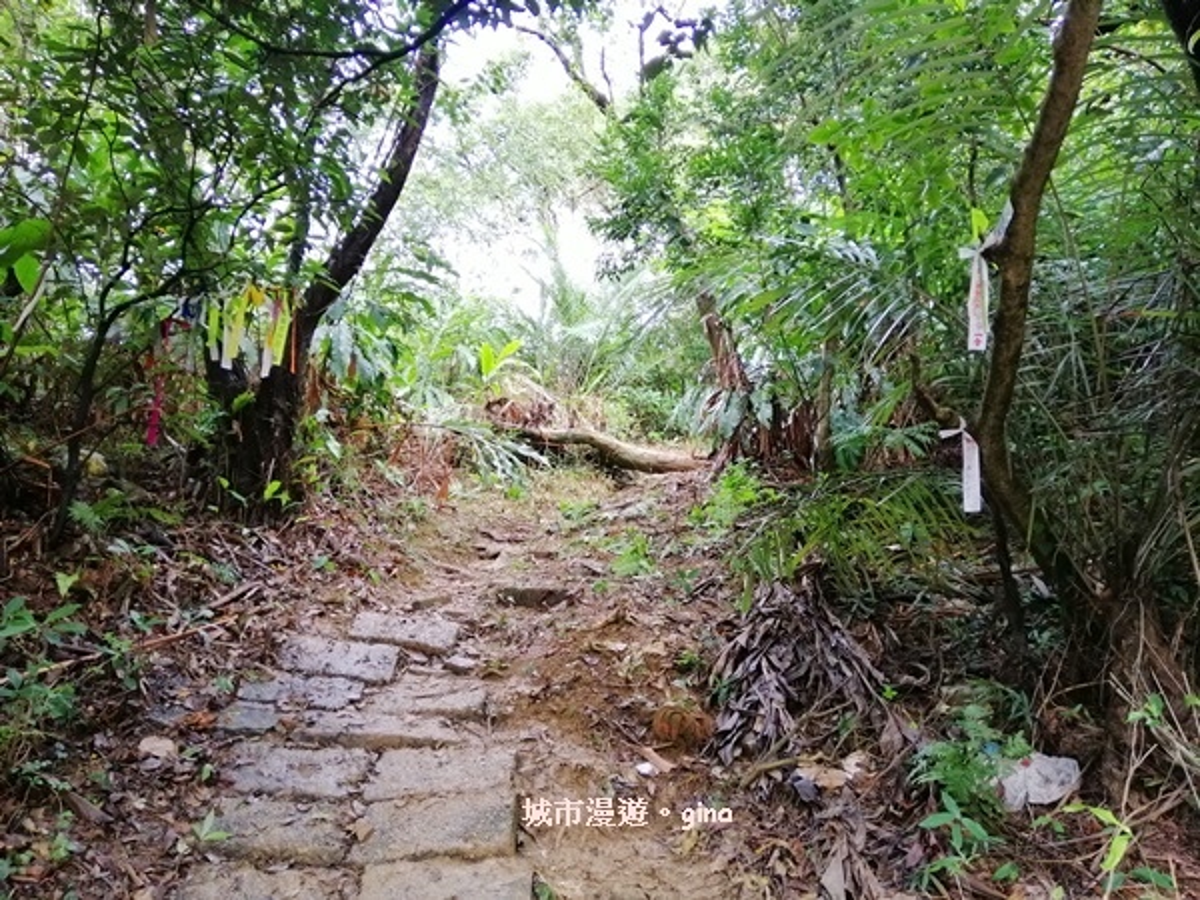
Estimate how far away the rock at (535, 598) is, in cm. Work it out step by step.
Endpoints: (496, 597), (574, 597)
Physical span: about 35.3 cm
Span in pixels = 574 - 496 = 78 px
Focal length: about 900 px
Distance from the camera = focal length * physical span / span in pixels = 900 * 35.3 / 78 = 407.3 cm
